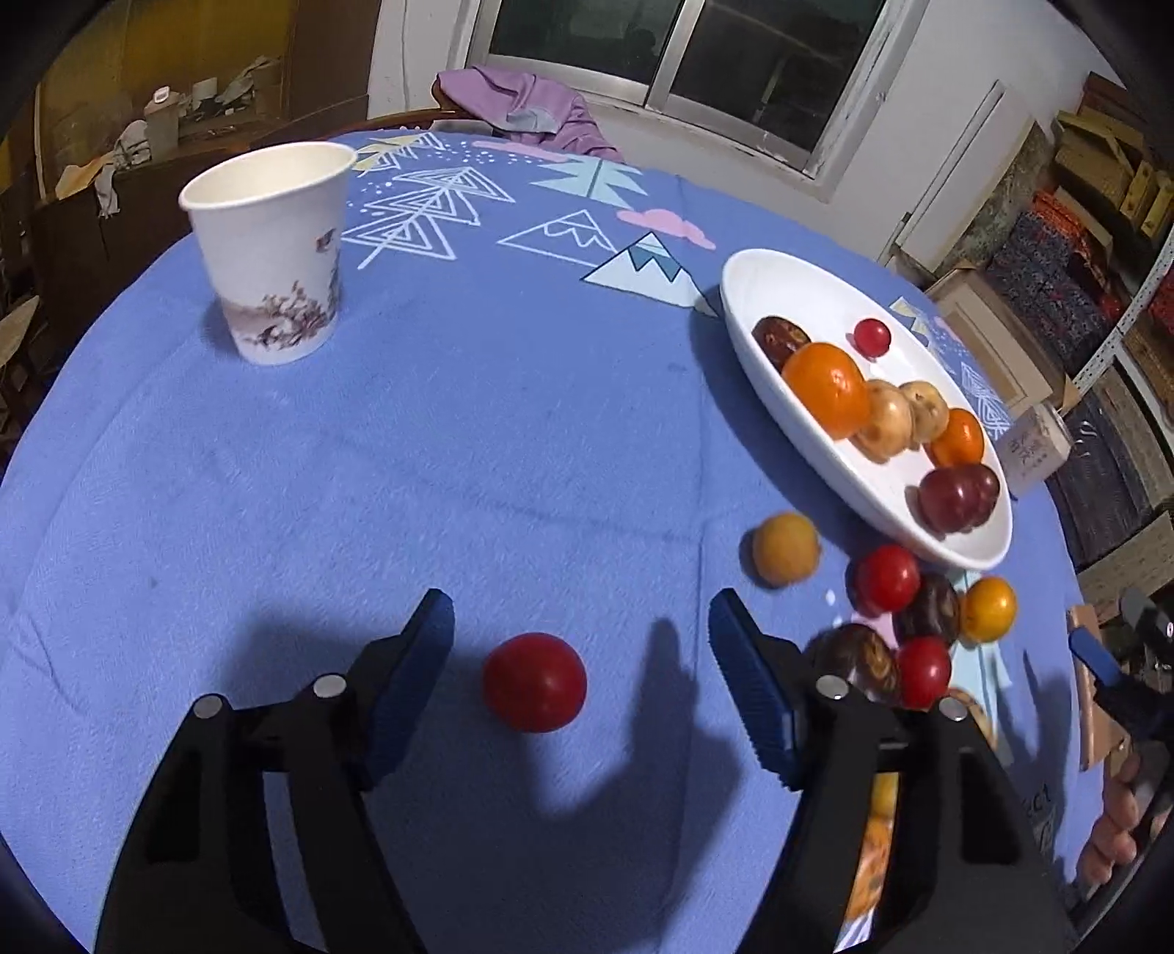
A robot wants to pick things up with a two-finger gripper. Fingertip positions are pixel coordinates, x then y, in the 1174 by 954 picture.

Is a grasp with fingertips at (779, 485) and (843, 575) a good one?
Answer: No

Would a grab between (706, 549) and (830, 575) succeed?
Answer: Yes

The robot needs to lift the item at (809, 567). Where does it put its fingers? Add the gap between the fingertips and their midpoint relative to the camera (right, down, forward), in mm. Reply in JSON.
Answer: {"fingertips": [[739, 509], [808, 610]], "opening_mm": 50, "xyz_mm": [76, 29, 162]}

